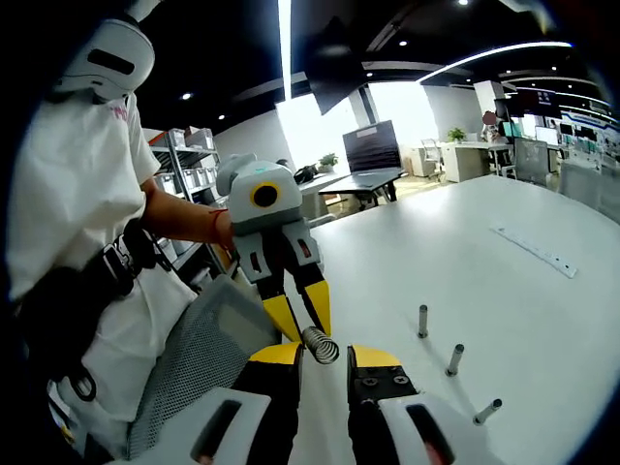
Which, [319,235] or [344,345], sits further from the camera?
[319,235]

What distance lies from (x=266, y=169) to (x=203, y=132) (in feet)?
9.50

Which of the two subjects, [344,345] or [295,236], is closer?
[295,236]

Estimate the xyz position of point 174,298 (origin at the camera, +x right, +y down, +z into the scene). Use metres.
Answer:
(-0.207, 0.073, 0.234)

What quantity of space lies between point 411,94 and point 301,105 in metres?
2.63

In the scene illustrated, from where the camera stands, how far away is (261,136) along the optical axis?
12.039ft

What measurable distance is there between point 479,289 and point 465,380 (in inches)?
7.11

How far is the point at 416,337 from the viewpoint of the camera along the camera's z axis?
0.26 m

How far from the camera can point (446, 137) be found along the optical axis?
12.622 ft

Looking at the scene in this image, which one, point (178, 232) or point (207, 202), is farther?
point (207, 202)

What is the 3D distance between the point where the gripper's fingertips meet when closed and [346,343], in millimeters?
198

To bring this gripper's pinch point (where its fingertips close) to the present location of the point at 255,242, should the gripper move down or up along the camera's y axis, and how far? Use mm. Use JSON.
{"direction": "up", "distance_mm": 67}

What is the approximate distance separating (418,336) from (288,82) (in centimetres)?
373.0

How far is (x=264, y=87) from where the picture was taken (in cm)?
268.8

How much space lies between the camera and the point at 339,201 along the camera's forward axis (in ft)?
12.93

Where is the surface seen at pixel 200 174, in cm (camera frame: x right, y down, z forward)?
(-141.7, -86.0, 202.4)

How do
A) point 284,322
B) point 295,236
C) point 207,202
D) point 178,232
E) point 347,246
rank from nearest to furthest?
point 284,322
point 295,236
point 178,232
point 347,246
point 207,202

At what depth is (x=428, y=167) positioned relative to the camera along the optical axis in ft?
12.69

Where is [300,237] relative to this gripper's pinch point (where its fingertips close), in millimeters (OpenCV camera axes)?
(-23, -71, 80)

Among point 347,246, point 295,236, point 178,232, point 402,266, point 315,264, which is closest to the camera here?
point 315,264

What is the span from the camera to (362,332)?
1.005 feet

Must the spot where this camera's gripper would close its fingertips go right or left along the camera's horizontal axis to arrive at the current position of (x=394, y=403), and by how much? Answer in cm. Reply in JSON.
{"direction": "right", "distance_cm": 2.2}

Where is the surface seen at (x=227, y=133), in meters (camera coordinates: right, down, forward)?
(-1.961, -2.421, 3.539)

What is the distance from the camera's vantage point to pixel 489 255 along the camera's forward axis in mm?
341

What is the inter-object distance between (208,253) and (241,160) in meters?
2.08

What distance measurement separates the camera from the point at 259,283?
6.77 inches

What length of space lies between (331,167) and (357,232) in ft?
9.17
